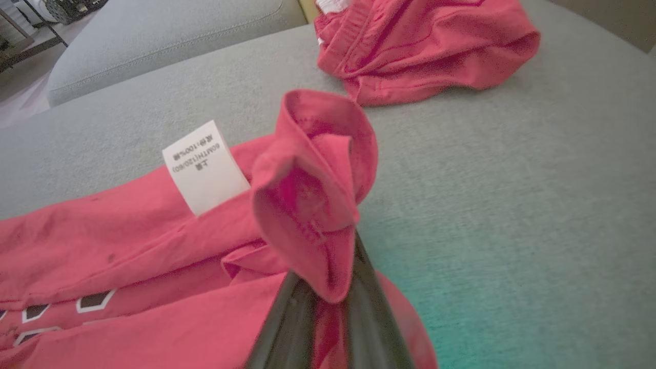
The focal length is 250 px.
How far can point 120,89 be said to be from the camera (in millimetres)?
289

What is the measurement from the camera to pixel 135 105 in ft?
0.822

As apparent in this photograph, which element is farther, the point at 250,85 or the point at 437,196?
the point at 250,85

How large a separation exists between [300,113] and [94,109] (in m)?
0.311

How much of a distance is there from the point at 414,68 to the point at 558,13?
22.4cm

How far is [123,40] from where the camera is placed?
1.528 feet

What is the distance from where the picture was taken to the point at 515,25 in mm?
151

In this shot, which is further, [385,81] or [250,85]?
[250,85]

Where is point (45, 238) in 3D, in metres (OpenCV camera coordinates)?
(-0.169, 0.020, 0.143)

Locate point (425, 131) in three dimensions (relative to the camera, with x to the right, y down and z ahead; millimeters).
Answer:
(66, -49, 170)

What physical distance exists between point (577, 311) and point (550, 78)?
0.174 metres

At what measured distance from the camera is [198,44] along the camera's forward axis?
45.5cm

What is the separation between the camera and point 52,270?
0.135 metres

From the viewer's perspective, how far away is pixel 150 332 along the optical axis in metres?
0.106

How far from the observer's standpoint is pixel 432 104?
18.2cm

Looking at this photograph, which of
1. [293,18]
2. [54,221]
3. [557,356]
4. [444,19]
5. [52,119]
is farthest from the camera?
[293,18]

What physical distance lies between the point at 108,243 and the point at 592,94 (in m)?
0.326

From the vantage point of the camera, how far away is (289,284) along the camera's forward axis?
7.2 centimetres

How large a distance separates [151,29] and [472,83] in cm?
58.0

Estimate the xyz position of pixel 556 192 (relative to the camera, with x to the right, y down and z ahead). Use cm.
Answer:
(12.7, -0.7, 13.7)

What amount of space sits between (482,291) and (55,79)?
0.771m

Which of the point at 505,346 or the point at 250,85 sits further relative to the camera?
the point at 250,85

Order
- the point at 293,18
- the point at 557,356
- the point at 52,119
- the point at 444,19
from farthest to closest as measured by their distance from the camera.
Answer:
1. the point at 293,18
2. the point at 52,119
3. the point at 444,19
4. the point at 557,356
